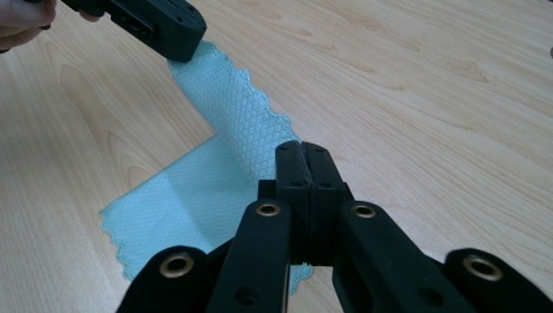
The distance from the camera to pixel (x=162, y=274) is 5.5cm.
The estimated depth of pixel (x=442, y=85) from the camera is 25.6cm.
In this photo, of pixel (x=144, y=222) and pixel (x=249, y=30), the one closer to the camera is pixel (x=144, y=222).
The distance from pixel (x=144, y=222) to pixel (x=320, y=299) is 12.7cm.
